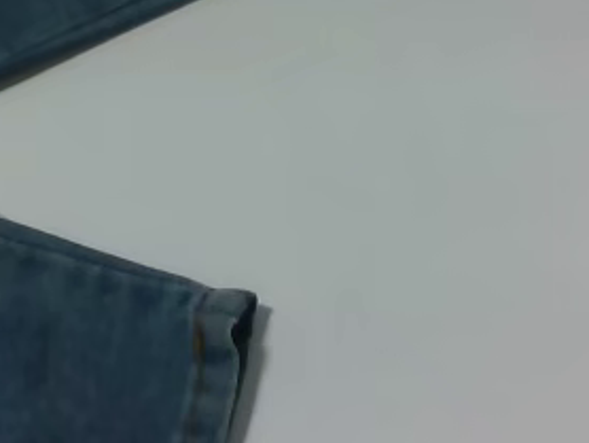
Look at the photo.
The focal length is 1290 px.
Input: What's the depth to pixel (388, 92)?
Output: 20.7 inches
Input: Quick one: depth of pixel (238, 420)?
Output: 17.1 inches
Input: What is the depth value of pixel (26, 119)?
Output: 20.5 inches
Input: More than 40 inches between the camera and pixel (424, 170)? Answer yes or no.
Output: no
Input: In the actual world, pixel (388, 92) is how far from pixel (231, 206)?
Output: 3.4 inches
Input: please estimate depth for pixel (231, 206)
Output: 19.3 inches
